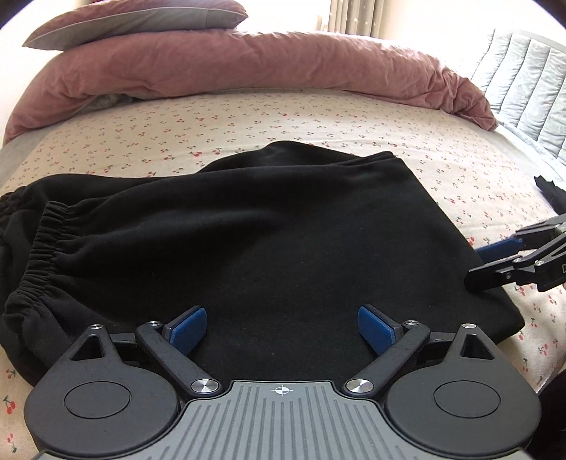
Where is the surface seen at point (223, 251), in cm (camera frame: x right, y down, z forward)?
(-4.2, 0.5, 18.1)

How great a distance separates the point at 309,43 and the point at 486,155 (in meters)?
0.553

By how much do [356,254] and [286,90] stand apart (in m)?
0.585

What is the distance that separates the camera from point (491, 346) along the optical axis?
2.57 inches

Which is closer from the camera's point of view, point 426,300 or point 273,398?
point 273,398

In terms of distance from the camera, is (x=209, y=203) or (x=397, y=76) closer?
(x=209, y=203)

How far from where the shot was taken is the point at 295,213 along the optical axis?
0.721ft

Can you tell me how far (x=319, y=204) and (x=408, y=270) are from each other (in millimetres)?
96

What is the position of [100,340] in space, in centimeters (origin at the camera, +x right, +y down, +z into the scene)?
(-6.6, 3.5, 7.4)

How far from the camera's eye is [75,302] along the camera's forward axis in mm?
123

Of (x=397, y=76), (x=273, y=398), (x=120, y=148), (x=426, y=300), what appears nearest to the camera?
(x=273, y=398)

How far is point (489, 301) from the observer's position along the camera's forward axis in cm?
16.0

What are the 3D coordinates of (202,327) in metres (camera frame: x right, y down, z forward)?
(-0.042, 0.043, 0.127)

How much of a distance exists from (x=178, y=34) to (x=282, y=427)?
75.0 centimetres

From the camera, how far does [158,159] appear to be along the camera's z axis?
12.27 inches

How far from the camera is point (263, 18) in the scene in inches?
69.27

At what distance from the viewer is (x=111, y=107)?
0.500 metres

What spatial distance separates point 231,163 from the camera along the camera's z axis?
25.9 cm

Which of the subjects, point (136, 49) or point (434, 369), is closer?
point (434, 369)

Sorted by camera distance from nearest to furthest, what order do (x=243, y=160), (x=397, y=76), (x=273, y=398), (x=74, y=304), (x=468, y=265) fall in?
(x=273, y=398)
(x=74, y=304)
(x=468, y=265)
(x=243, y=160)
(x=397, y=76)

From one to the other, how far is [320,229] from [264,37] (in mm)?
603

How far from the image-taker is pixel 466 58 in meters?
1.028

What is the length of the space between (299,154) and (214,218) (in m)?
0.155
